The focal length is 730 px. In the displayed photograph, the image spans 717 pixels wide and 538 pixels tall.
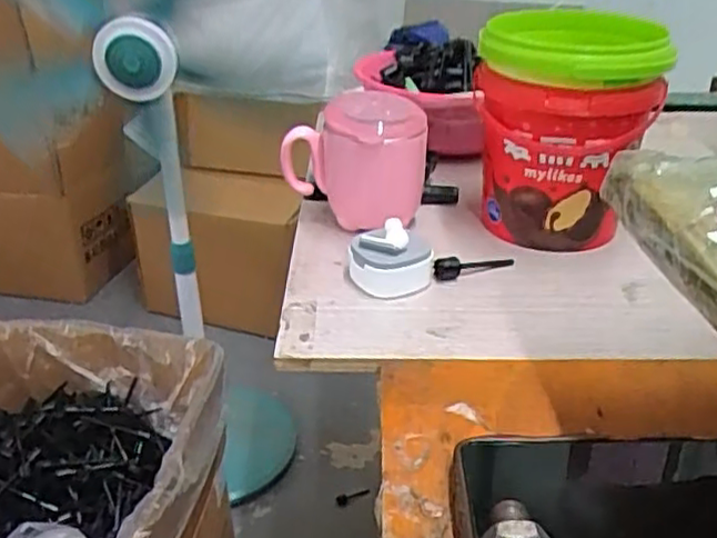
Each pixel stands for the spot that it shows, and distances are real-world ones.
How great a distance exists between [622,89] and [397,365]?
0.236m

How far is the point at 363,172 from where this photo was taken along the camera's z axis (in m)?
0.547

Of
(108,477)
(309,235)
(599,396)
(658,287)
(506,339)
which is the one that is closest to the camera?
(599,396)

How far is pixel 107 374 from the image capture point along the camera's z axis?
37.13 inches

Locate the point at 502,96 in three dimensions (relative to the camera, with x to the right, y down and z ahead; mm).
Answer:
(101, -121, 509)

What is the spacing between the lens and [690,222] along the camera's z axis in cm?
27.7

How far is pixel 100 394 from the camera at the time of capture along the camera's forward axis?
93.9 cm

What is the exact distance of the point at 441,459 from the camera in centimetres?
35.7

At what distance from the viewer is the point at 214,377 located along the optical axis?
87.6 centimetres

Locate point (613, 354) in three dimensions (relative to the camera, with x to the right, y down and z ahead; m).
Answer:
(0.152, 0.051, 0.433)

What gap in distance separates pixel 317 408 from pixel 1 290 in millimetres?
992

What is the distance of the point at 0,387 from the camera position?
3.202 feet

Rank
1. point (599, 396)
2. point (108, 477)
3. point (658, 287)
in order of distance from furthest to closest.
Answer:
point (108, 477)
point (658, 287)
point (599, 396)

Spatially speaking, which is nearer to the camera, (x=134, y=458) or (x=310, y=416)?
(x=134, y=458)

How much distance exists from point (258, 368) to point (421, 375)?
50.41 inches

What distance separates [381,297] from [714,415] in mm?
211

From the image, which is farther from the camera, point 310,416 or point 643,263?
point 310,416

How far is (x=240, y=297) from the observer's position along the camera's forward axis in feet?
5.373

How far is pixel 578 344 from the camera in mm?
443

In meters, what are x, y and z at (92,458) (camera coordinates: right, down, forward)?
(-0.314, 0.224, 0.861)

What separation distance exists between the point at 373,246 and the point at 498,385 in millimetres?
133

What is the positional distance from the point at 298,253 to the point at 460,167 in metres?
0.207

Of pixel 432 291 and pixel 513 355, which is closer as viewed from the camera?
pixel 513 355
